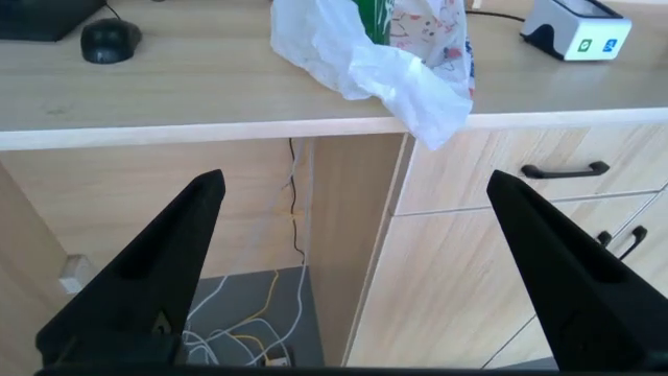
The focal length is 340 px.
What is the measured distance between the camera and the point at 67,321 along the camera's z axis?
6.7 cm

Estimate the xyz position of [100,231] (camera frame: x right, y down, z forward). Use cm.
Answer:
(-65.7, 10.6, 95.4)

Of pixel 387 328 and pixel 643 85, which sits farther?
pixel 387 328

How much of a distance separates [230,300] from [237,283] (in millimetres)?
61

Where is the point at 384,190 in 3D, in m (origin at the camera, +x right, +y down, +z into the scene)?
(0.067, -0.004, 0.450)

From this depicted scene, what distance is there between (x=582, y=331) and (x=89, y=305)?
0.113 metres

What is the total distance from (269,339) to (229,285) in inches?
9.32

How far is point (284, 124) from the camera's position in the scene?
0.311 meters

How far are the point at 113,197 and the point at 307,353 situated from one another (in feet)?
2.350

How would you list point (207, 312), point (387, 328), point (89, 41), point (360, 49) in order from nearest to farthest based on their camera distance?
point (360, 49) → point (89, 41) → point (387, 328) → point (207, 312)

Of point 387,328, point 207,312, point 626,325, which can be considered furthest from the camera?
point 207,312

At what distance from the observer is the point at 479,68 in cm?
44.5

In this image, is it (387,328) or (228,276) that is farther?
(228,276)

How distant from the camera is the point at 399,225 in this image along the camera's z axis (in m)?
0.454

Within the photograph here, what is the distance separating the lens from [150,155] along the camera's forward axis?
2.694 ft

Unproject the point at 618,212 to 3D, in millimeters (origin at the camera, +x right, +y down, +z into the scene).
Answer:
(472, 31, 560)

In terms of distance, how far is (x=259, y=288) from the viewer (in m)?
1.177

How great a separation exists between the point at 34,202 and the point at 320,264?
29.20 inches

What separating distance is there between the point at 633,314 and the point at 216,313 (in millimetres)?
1192

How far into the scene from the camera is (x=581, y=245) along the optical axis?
94mm

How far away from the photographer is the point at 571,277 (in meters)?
0.087

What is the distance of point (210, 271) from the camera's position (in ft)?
3.885

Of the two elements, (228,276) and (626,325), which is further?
(228,276)
